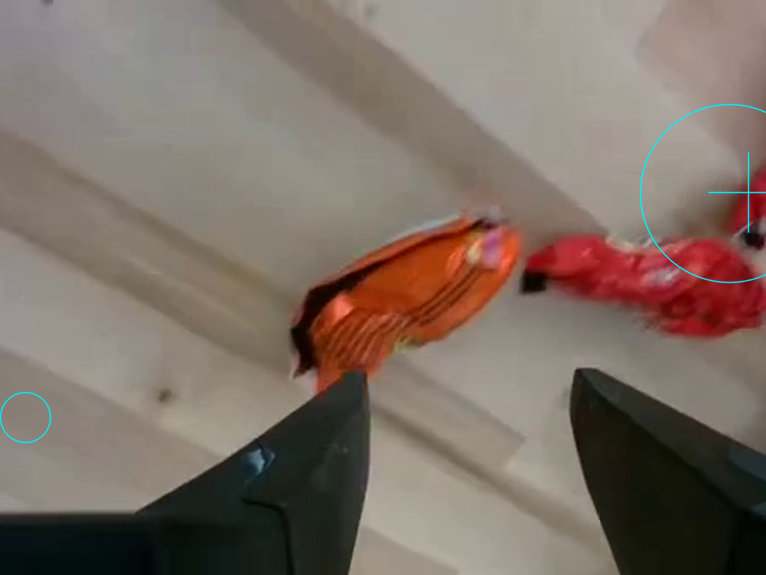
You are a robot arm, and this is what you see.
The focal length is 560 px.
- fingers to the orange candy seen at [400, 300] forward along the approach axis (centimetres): 5.1
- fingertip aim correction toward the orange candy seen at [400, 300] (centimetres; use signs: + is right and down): [-2.0, -0.2]
